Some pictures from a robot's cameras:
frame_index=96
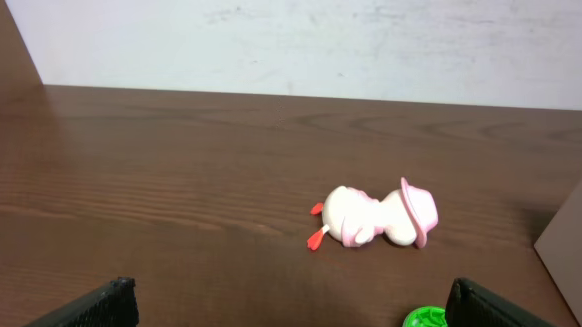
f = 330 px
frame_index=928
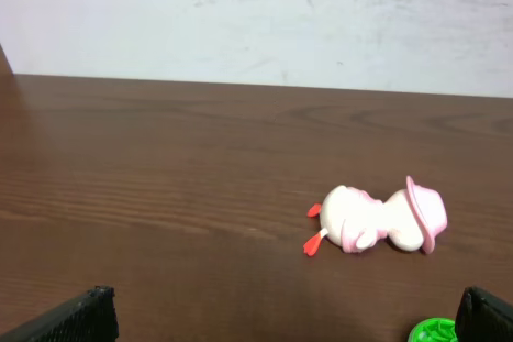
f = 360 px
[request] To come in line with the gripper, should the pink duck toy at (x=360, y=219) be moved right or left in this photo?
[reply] left
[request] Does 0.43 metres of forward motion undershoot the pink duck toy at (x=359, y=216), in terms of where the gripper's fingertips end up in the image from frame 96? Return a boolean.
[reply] false
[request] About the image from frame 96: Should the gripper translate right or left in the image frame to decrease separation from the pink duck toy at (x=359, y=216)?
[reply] right
